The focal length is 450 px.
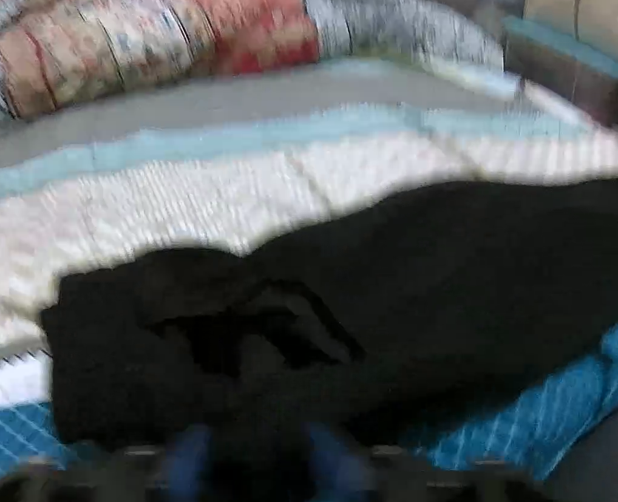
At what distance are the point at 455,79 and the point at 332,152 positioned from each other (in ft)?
1.524

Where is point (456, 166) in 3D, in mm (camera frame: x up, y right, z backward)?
(105, 177, -519)

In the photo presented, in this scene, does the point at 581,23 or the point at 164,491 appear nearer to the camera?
the point at 164,491

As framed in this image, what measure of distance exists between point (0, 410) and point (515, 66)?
122.1 centimetres

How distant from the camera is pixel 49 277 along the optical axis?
31.3cm

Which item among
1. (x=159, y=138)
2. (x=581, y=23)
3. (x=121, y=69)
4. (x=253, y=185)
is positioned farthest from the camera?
(x=581, y=23)

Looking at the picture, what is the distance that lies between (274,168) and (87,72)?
0.374m

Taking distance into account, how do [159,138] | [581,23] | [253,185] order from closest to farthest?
[253,185], [159,138], [581,23]

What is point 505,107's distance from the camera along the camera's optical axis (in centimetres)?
75.9

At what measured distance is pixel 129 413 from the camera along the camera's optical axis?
12.5 centimetres

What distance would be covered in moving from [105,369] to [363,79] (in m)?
0.763

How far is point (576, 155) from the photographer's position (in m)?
0.619

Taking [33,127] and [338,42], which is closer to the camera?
[33,127]

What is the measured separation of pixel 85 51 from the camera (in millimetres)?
601

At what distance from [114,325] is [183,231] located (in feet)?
0.814

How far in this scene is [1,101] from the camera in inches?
21.60

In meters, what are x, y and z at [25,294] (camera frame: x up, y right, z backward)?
(-0.027, -0.214, -0.294)

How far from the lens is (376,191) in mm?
462

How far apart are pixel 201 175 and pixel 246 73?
376 millimetres

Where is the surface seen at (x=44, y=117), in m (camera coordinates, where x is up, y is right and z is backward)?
(0.226, -0.402, -0.600)

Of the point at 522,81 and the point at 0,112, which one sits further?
the point at 522,81

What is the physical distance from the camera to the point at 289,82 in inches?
29.25

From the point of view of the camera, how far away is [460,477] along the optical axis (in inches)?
3.16
